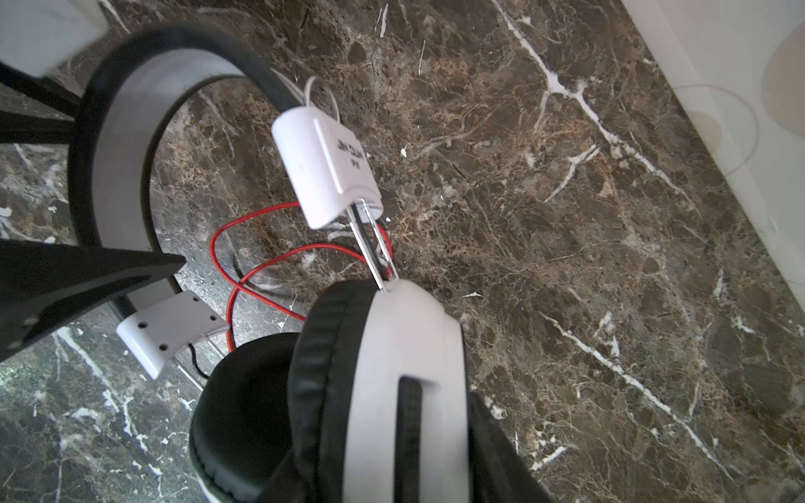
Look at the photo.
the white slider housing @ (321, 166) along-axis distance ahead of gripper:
1.9 centimeters
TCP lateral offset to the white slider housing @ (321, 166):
2.1 centimeters left
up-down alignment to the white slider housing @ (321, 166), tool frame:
7.1 centimeters up
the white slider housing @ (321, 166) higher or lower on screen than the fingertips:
higher
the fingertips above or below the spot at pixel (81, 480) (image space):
above
